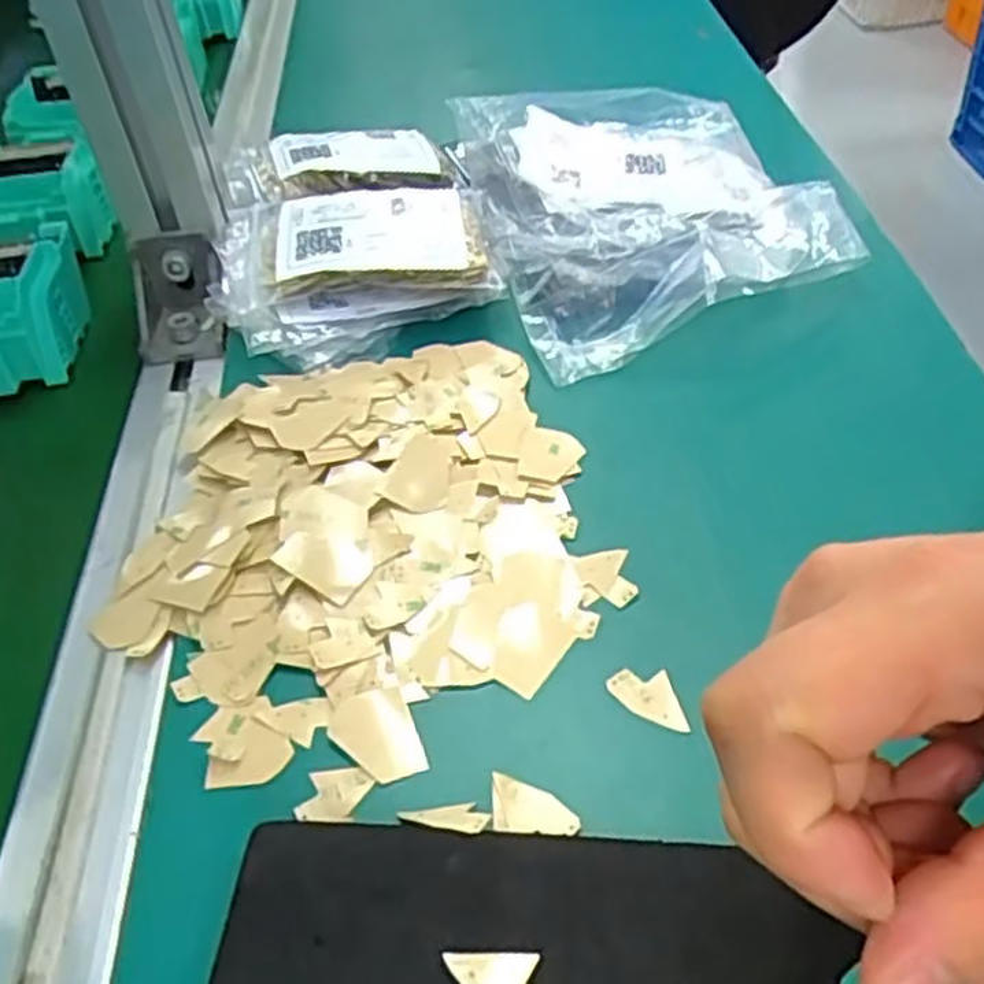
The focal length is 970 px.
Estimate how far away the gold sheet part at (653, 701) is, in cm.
28.3
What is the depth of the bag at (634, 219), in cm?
45.7
